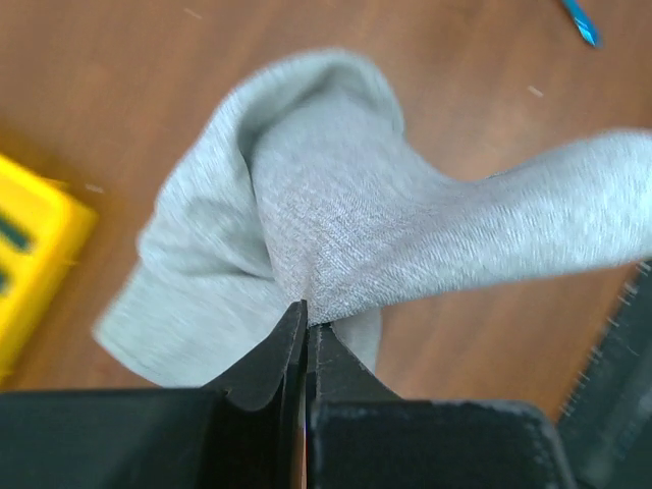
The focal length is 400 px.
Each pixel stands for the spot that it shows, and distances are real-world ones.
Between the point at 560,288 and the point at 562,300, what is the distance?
11 millimetres

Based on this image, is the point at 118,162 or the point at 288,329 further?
the point at 118,162

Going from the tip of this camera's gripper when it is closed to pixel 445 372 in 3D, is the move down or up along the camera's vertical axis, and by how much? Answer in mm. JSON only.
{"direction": "down", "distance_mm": 94}

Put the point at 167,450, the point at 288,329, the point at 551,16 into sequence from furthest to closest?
the point at 551,16 > the point at 288,329 > the point at 167,450

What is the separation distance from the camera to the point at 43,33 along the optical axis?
0.38m

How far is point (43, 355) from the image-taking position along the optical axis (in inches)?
15.10

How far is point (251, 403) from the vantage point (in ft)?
0.21

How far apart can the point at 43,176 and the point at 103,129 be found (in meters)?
0.07

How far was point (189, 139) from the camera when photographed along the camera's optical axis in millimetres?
375

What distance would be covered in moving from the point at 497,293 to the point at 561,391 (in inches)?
4.46

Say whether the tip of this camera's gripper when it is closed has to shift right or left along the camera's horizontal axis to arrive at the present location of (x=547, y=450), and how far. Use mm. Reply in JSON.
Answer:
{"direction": "right", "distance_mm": 25}

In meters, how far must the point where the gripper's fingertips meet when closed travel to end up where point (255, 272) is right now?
0.18

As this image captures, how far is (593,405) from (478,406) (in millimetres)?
435

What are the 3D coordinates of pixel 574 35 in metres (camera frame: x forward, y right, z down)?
(0.366, 0.225, -0.198)

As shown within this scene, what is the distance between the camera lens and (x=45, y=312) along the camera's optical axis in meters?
0.38

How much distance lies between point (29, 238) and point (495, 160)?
448 millimetres

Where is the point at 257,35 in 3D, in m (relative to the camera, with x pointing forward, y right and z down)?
(0.371, -0.071, -0.200)

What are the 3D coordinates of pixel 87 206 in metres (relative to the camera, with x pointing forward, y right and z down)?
(0.377, -0.236, -0.040)

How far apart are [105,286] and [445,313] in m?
0.33

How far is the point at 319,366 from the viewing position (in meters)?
0.09

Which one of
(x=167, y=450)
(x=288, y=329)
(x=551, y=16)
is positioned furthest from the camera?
(x=551, y=16)

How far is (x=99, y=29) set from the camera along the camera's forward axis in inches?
14.70

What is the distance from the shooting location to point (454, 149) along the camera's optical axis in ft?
1.22

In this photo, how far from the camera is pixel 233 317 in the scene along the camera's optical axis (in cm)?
35.2

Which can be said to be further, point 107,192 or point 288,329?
point 107,192

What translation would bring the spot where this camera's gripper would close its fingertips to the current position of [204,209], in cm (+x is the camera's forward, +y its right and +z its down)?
(13.3, -8.3, -5.2)

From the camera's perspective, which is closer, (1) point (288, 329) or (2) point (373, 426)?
(2) point (373, 426)
